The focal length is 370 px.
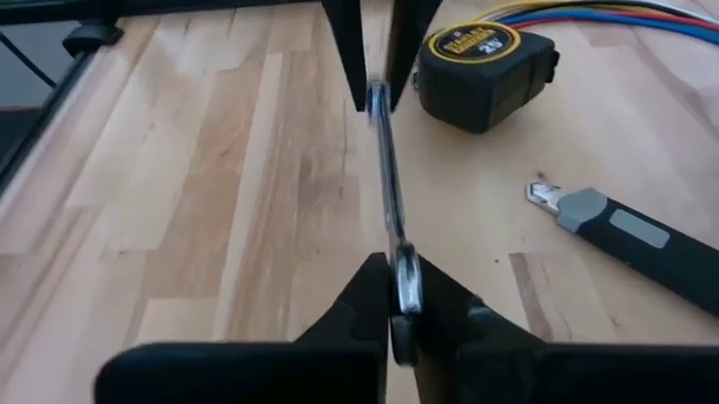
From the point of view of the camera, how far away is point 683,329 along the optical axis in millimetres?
193

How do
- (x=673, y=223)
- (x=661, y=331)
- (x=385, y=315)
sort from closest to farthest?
(x=385, y=315)
(x=661, y=331)
(x=673, y=223)

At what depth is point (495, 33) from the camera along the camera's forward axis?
10.10 inches

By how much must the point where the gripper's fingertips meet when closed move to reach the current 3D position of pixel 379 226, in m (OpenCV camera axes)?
(0.001, -0.004, 0.131)

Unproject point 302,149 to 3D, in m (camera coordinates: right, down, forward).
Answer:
(-0.046, -0.042, 0.283)

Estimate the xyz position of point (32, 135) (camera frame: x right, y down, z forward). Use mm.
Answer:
(-284, -59, 310)

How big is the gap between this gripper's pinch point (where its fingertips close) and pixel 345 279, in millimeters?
117

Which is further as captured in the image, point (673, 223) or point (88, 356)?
point (673, 223)

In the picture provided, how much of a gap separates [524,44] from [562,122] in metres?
0.075

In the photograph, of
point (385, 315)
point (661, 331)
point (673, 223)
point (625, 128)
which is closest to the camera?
point (385, 315)

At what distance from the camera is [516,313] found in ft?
0.666

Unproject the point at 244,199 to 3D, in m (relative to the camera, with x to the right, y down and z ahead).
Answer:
(-0.084, -0.003, 0.259)

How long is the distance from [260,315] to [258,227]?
2.40 inches

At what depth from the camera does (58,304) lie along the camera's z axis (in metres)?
0.222

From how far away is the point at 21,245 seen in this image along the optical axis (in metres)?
0.248

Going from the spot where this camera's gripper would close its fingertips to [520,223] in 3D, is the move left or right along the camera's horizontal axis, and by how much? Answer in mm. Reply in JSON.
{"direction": "right", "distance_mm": 93}

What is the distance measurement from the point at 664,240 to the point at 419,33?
18.0 cm

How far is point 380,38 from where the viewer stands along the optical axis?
36.1 centimetres

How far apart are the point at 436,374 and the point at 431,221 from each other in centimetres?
17.5

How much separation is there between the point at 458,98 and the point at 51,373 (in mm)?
292

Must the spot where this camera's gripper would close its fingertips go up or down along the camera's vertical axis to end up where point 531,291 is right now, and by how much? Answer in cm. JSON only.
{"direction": "down", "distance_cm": 3.2}

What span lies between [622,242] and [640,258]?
0.012 m

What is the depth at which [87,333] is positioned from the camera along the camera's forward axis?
0.690 feet

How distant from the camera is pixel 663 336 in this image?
19.2 cm

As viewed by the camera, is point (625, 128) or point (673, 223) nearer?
point (673, 223)

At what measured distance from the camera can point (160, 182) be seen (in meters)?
0.273

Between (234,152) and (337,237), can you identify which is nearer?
(337,237)
